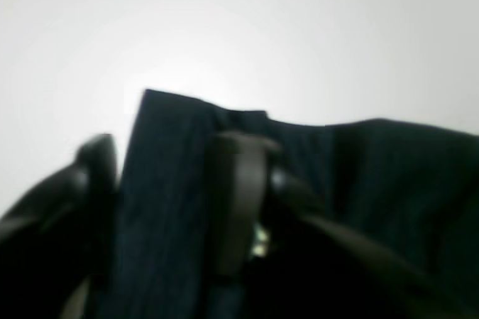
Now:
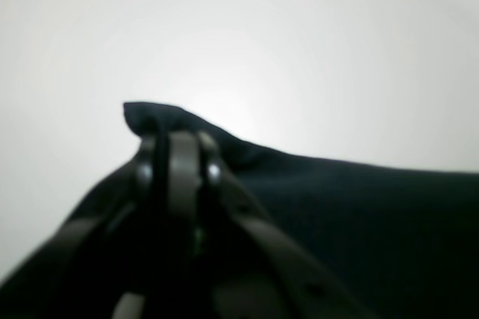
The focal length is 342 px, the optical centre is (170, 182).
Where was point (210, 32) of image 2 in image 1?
[103, 54]
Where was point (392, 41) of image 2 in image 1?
[433, 54]
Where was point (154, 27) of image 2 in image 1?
[6, 52]
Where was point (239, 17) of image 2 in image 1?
[154, 23]
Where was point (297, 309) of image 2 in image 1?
on the gripper
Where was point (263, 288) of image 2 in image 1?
on the gripper
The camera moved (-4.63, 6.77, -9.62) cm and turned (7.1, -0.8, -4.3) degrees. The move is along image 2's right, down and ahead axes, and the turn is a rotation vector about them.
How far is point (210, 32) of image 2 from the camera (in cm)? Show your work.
In image 1: (103, 54)
Lens distortion: small
With the camera's turn undone = (103, 54) rotated by (-7.1, 0.8, 4.3) degrees = (118, 96)
Shift in x = 118 - 210 = -92 px
Pixels from centre = 118 - 170 = -52 px
Depth = (focal length * move right - pixels from centre * move ahead) / shift = (342 * (-4.63) - (-52) * (-9.62)) / (-92) = (-1583.46 - 500.24) / (-92) = -2083.7 / (-92) = 22.6 cm
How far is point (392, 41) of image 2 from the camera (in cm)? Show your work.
In image 1: (433, 54)
Lens distortion: small
With the camera's turn undone = (433, 54) rotated by (-7.1, 0.8, 4.3) degrees = (439, 119)
Shift in y = 119 - 41 = 78 px
Pixels from centre = 119 - 182 = -63 px
Depth = (focal length * move down - pixels from centre * move ahead) / shift = (342 * 6.77 - (-63) * (-9.62)) / 78 = (2315.34 - 606.06) / 78 = 1709.28 / 78 = 21.9 cm
